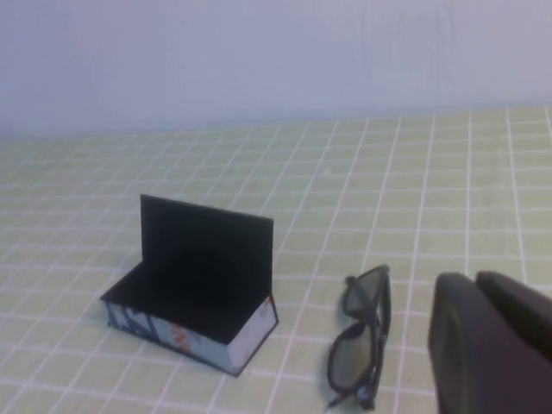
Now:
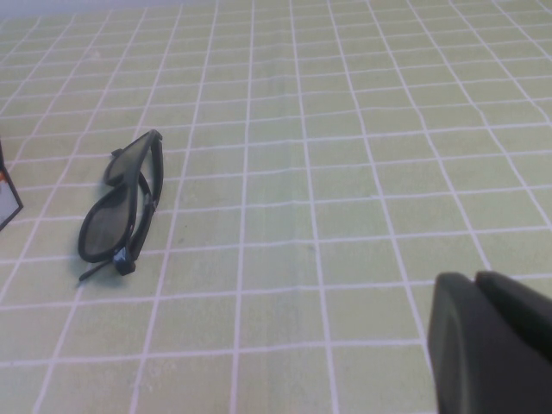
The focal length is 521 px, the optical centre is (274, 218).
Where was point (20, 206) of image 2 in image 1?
[277, 321]
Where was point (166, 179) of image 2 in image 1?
[394, 312]
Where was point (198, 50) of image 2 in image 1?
[417, 170]
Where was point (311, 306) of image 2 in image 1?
out of view
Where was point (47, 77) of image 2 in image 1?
[289, 191]
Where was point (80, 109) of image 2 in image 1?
[317, 228]
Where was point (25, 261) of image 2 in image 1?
[284, 377]
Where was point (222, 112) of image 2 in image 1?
[442, 243]
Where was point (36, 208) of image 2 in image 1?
[289, 325]
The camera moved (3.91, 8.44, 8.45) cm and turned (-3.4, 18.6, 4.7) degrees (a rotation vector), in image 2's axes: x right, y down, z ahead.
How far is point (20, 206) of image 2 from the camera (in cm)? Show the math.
Match in image 1: (277, 321)
Lens distortion: small
Without the rotation = (277, 321) rotated by (3.4, -18.6, -4.7) degrees = (111, 300)
Shift in y = 300 - 206 = 94 px
Pixels from centre = 300 - 218 = 82 px
Depth = (focal length · move down - pixels from centre · move ahead) / shift = (521 · 8.44 - 82 · 8.45) / 94 = (4397.24 - 692.9) / 94 = 3704.34 / 94 = 39.4 cm
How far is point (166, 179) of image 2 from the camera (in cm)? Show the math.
Match in image 1: (394, 312)
Lens distortion: small
Without the rotation = (394, 312) rotated by (3.4, -18.6, -4.7) degrees = (228, 275)
Shift in y = 275 - 179 = 96 px
Pixels from centre = 275 - 218 = 57 px
Depth = (focal length · move down - pixels from centre · move ahead) / shift = (521 · 8.44 - 57 · 8.45) / 96 = (4397.24 - 481.65) / 96 = 3915.59 / 96 = 40.8 cm
